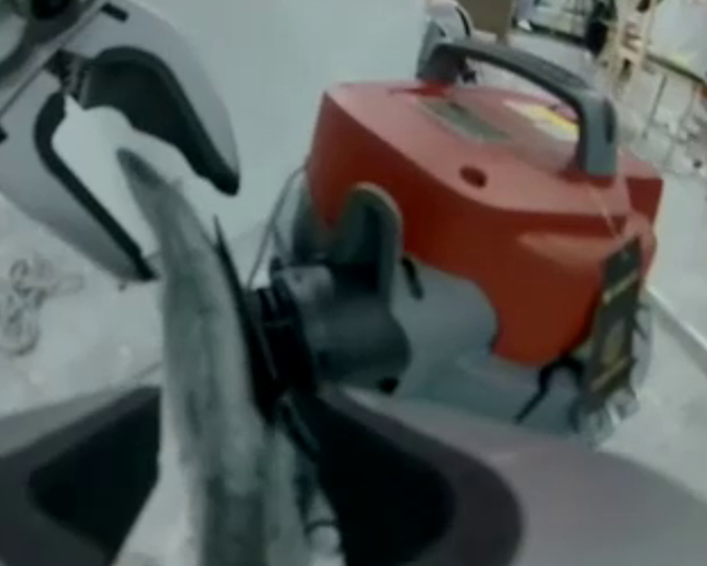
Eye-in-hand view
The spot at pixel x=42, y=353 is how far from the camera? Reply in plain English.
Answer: Approximately 437 mm.
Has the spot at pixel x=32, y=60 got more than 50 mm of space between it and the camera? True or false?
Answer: True
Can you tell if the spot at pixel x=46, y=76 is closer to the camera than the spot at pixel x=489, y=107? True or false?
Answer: True
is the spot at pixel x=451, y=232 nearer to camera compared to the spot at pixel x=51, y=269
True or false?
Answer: True
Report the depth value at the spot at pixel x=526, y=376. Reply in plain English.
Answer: Maybe 170 mm.
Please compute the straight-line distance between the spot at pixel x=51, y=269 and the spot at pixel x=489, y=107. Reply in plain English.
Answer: That's roughly 807 mm.
